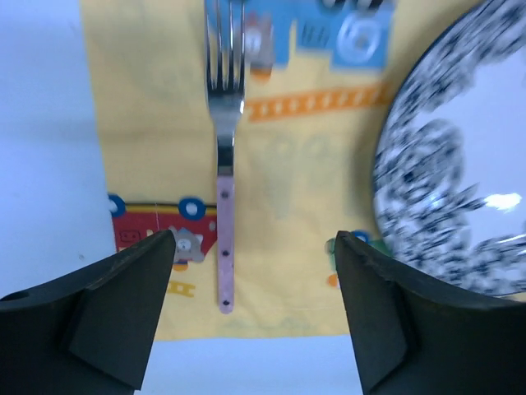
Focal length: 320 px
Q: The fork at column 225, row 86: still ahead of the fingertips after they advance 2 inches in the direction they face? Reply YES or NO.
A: YES
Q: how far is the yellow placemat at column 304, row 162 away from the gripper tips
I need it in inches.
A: 3.5 inches
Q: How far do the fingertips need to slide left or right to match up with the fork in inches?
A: left 0.7 inches
